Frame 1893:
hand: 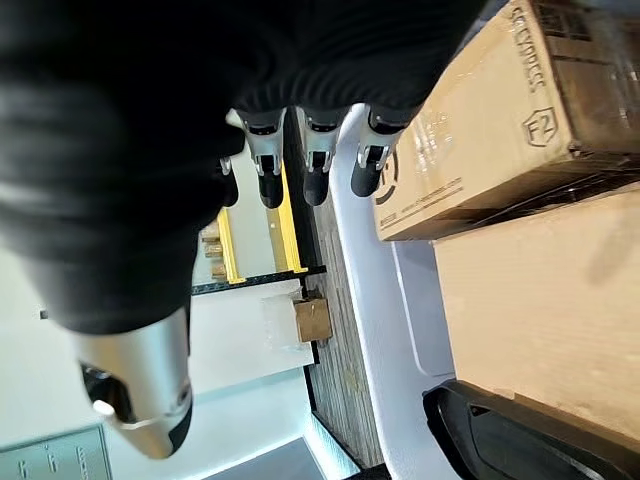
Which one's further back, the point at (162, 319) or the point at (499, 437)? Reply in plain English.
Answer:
Of the point at (162, 319) and the point at (499, 437), the more distant from the viewpoint is the point at (499, 437).
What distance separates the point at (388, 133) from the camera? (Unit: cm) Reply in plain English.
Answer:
From where the picture was taken, the point at (388, 133) is about 12.0 centimeters away.
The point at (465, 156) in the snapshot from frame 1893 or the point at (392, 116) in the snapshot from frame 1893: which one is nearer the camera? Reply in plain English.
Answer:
Comparing the point at (465, 156) in the snapshot from frame 1893 and the point at (392, 116) in the snapshot from frame 1893, the smaller distance from the camera belongs to the point at (392, 116) in the snapshot from frame 1893.
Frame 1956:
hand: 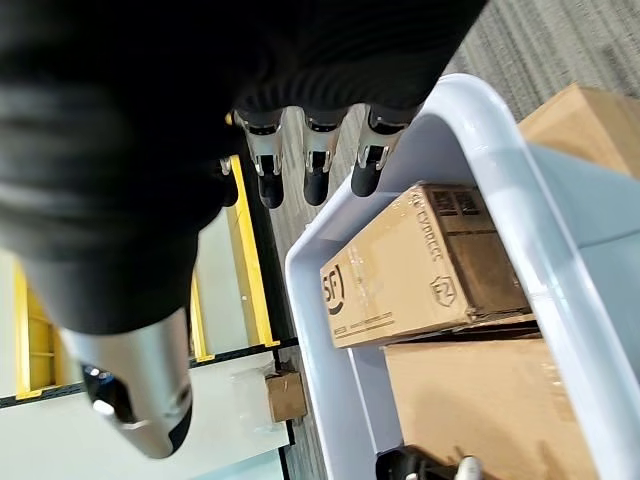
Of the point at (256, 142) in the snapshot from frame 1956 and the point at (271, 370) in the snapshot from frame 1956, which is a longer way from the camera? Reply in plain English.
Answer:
Between the point at (256, 142) in the snapshot from frame 1956 and the point at (271, 370) in the snapshot from frame 1956, the one lying at greater depth is the point at (271, 370) in the snapshot from frame 1956.
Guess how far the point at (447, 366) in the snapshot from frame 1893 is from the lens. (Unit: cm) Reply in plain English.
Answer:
The point at (447, 366) in the snapshot from frame 1893 has a depth from the camera of 44.8 centimeters.
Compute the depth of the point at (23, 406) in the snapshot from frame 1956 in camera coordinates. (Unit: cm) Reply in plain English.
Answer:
The image puts the point at (23, 406) in the snapshot from frame 1956 at a depth of 114.0 centimeters.
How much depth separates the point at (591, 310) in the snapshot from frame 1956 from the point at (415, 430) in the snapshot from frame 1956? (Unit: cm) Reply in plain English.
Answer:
Depth-wise, the point at (415, 430) in the snapshot from frame 1956 exceeds the point at (591, 310) in the snapshot from frame 1956 by 22.5 centimeters.
